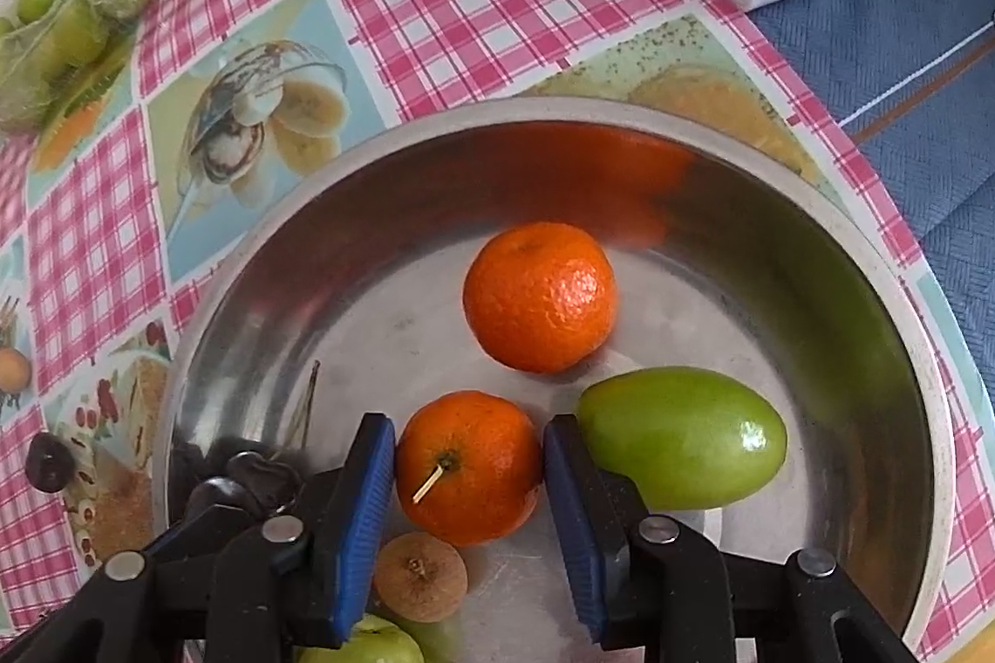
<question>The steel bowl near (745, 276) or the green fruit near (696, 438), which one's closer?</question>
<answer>green fruit</answer>
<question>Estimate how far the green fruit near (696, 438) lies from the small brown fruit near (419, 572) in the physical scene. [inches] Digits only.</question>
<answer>3.1</answer>
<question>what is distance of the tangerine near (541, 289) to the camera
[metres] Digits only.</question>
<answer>0.128</answer>
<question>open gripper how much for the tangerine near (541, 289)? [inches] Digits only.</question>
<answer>1.6</answer>
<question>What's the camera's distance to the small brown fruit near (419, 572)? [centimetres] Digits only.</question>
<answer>13.0</answer>
